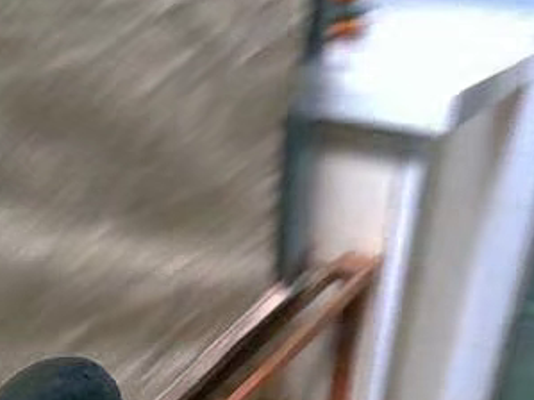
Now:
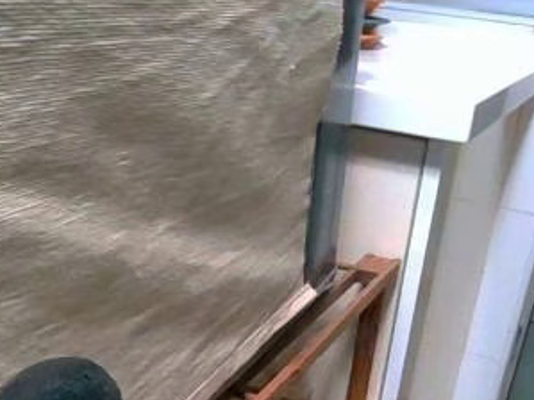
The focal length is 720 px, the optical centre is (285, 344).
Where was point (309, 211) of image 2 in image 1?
[280, 208]
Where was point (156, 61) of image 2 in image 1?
[83, 49]
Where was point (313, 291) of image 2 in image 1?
[284, 294]
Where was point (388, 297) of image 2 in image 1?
[369, 296]
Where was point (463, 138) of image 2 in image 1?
[447, 128]
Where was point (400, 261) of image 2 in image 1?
[381, 259]
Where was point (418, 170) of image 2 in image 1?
[398, 165]
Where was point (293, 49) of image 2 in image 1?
[251, 36]
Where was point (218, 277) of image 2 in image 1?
[171, 283]
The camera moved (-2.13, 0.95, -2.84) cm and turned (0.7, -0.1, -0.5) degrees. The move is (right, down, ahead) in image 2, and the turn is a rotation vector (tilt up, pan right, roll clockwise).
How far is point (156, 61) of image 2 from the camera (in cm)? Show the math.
Match in image 1: (83, 49)
Lens distortion: small
With the camera's turn undone = (83, 49) rotated by (-0.7, 0.1, 0.5) degrees = (88, 58)
Disparity in x = 88 - 156 = -68 px
Pixels from centre = 88 - 285 = -197 px
Depth = (focal length * move right - pixels from centre * move ahead) / disparity = (720 * (-2.13) - (-197) * (-2.84)) / (-68) = (-1533.6 - 559.48) / (-68) = -2093.08 / (-68) = 30.8 cm
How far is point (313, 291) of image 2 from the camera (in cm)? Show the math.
Match in image 1: (284, 294)
Lens distortion: small
With the camera's turn undone = (284, 294) rotated by (-0.7, 0.1, 0.5) degrees = (286, 303)
Disparity in x = 286 - 313 = -27 px
Pixels from centre = 286 - 285 = 1 px
Depth = (focal length * move right - pixels from centre * move ahead) / disparity = (720 * (-2.13) - 1 * (-2.84)) / (-27) = (-1533.6 - (-2.84)) / (-27) = -1530.76 / (-27) = 56.7 cm
